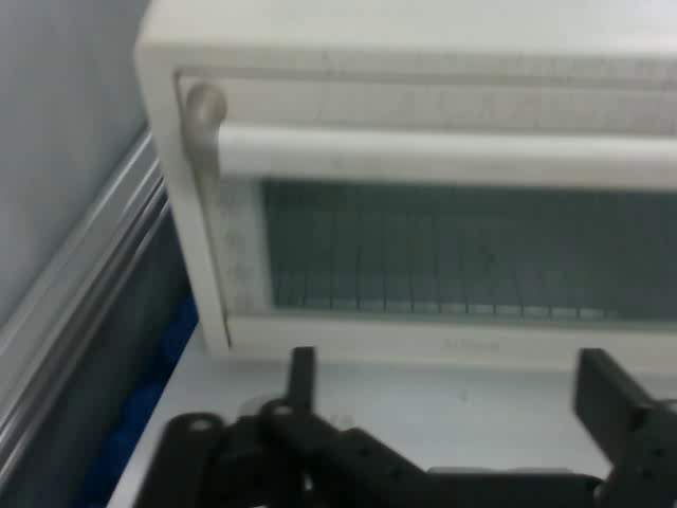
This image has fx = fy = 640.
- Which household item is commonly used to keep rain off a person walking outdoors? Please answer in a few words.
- An umbrella
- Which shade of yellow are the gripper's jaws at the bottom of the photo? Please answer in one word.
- Black
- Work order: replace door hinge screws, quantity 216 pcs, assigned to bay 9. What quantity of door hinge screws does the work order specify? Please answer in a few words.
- 216 pcs
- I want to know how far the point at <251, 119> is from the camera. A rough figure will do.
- about 34 centimetres
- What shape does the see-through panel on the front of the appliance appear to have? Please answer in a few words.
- Rectangular
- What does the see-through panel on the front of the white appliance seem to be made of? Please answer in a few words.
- Glass
